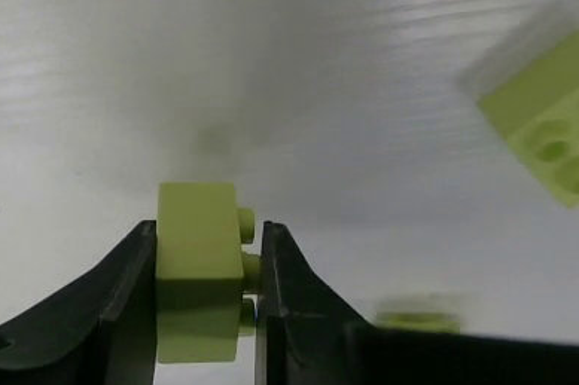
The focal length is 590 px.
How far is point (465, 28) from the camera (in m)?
0.15
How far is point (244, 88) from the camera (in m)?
0.16
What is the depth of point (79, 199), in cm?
17.9
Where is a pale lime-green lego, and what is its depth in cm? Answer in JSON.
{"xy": [198, 223], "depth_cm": 13.8}
